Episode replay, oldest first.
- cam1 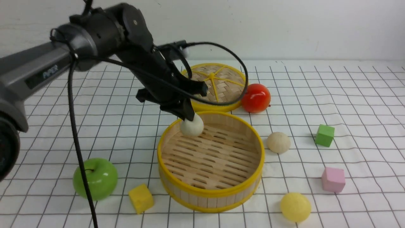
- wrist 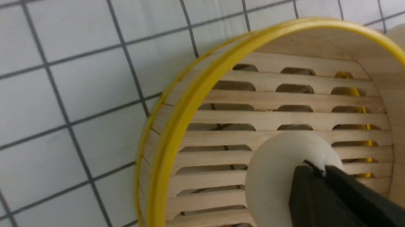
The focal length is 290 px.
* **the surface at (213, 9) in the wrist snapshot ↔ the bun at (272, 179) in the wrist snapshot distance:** 14 cm
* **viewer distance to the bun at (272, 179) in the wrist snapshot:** 12 cm
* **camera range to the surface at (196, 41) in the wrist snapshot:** 21 cm
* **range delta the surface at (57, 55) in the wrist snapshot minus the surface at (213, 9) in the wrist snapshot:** -4 cm
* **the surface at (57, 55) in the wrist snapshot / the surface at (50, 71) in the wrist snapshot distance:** 1 cm
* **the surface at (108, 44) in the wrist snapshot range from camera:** 19 cm
